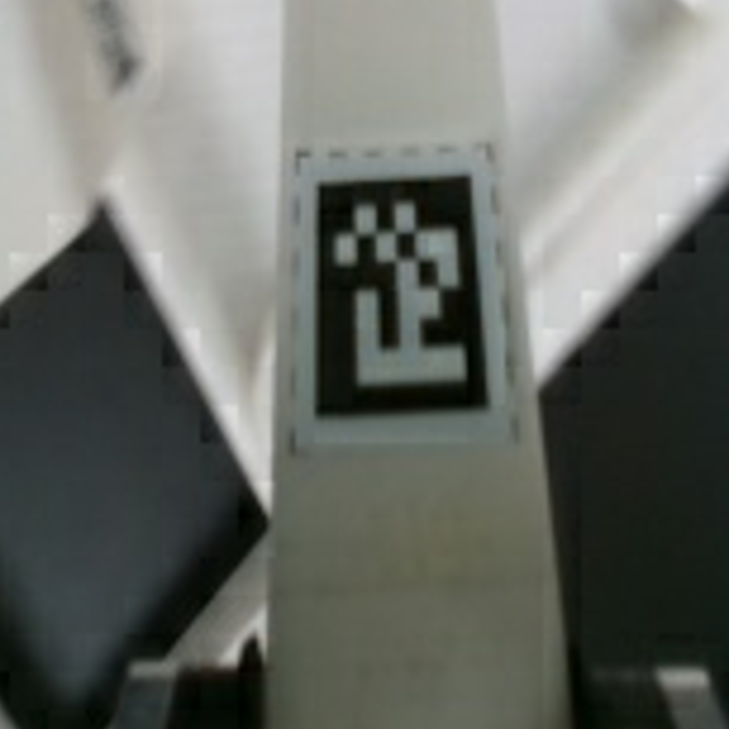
Operator: The surface at (x=92, y=407): less than 0.4 metres from camera? Answer yes or no.
Robot: Yes
Operator: Give me the range from the camera to the surface at (x=183, y=578). Report lengths in m.
Robot: The surface at (x=183, y=578) sits about 0.321 metres away.
Operator: Can you tell how far the surface at (x=169, y=369) is from the camera (m)?
Robot: Roughly 0.296 metres.
Operator: The surface at (x=688, y=397) is how far from the camera (m)?
Robot: 0.319 metres.
Operator: Determine the distance from the surface at (x=707, y=545) to the surface at (x=183, y=578). Report lengths in m.
Robot: approx 0.230 metres
Operator: How far does the surface at (x=16, y=688) lie from the point of view of this shot (m)?
Robot: I'd estimate 0.328 metres.
